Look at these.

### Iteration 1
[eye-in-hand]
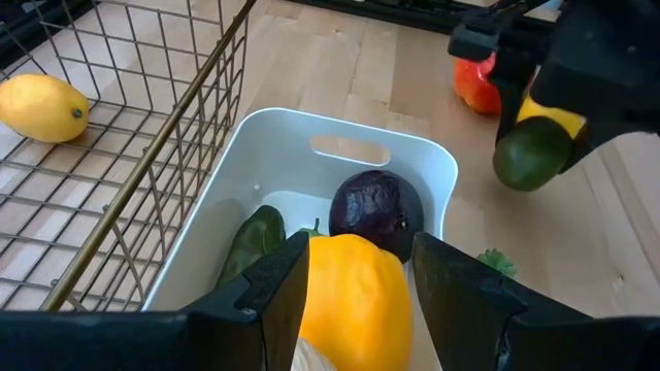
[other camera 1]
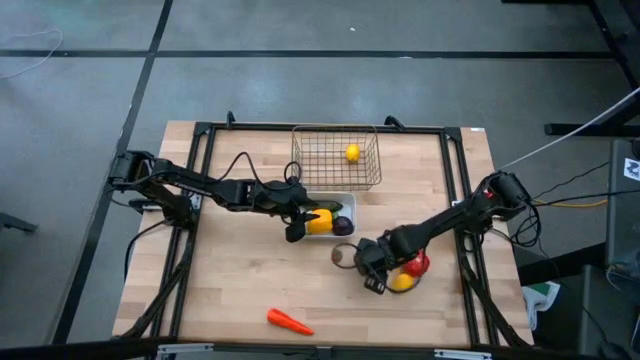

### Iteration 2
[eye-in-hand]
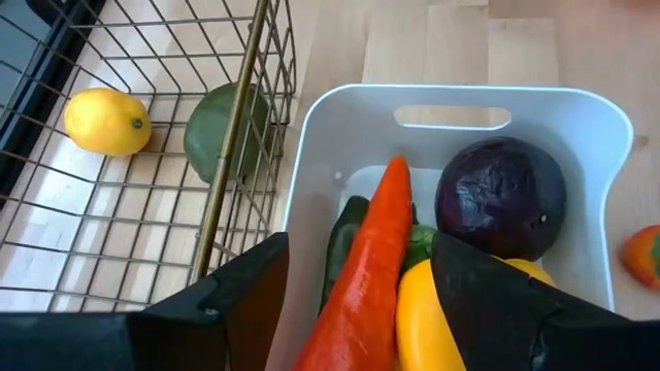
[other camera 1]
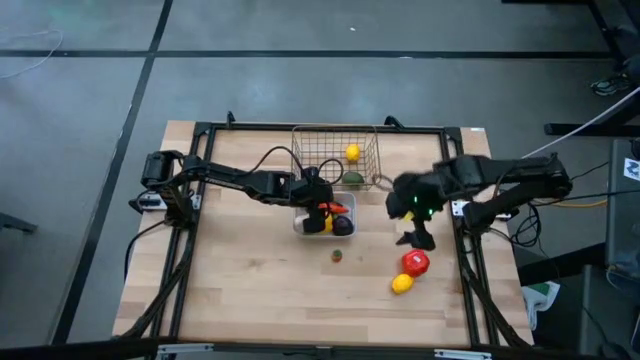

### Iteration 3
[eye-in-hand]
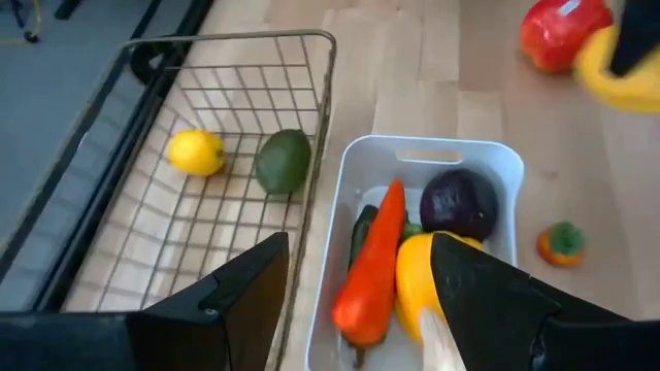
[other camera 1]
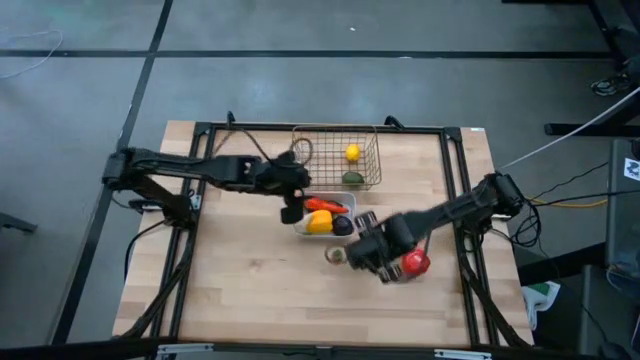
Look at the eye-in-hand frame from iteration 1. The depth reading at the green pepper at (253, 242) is two hundred eleven millimetres.
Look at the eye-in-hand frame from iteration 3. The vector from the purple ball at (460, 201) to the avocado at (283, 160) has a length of one hundred sixty-three millimetres.
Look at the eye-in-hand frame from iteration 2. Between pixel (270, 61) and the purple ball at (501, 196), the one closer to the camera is the purple ball at (501, 196).
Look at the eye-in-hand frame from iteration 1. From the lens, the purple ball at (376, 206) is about two hundred five millimetres away.
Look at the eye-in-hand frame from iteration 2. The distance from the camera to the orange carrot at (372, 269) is one hundred fifty millimetres.
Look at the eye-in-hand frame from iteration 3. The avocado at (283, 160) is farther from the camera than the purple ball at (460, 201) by fifty-seven millimetres.
